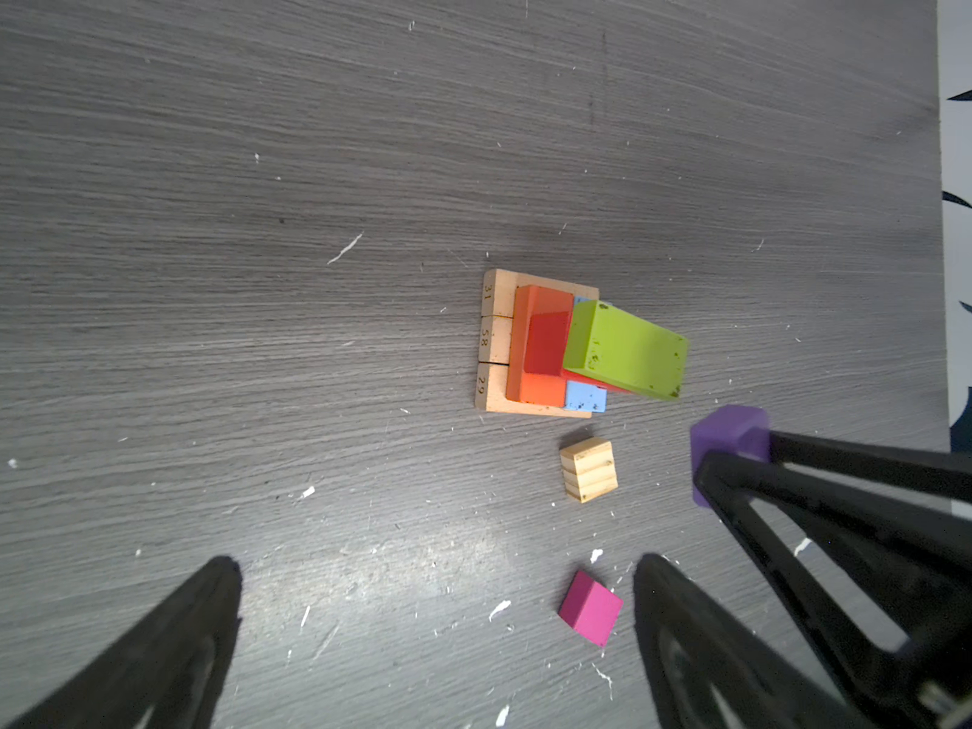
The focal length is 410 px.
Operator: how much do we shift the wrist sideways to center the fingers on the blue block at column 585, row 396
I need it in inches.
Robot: Looks like 3.6 inches to the right.
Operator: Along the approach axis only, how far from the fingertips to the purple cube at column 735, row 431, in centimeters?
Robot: 5.4 centimeters more.
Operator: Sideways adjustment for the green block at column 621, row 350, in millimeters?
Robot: Looks like 88 millimeters to the right.
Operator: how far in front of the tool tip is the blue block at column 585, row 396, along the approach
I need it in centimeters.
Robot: Estimated 13.4 centimeters.
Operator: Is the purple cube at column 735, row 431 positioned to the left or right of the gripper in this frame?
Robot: The purple cube at column 735, row 431? right.
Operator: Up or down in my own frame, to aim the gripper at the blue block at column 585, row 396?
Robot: For pointing at the blue block at column 585, row 396, the required vertical shift in the tool frame is down.
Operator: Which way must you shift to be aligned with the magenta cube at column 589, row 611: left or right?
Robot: I'm going with right.
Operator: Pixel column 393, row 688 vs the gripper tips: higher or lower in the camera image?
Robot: Pixel column 393, row 688 is lower in the camera image.
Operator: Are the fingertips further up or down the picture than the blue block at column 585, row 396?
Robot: The fingertips are further down in the picture.
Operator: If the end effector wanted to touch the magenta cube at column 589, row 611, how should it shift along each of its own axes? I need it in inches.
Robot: The gripper should go 3.9 inches to the right, 6.2 inches down and 3.7 inches forward.
